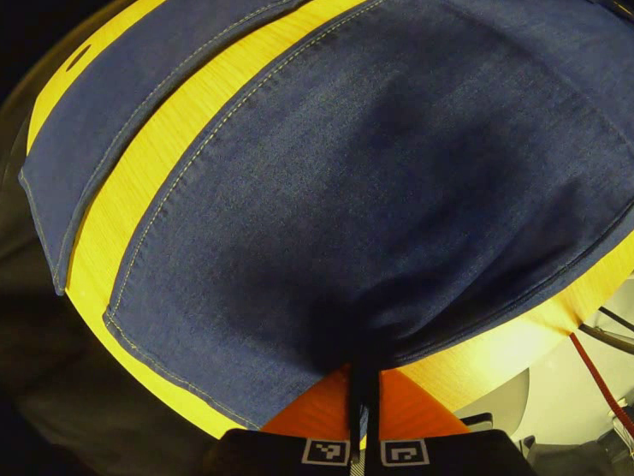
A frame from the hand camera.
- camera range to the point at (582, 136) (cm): 7.2
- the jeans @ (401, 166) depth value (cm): 9.7
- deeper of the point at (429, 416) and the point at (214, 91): point at (214, 91)
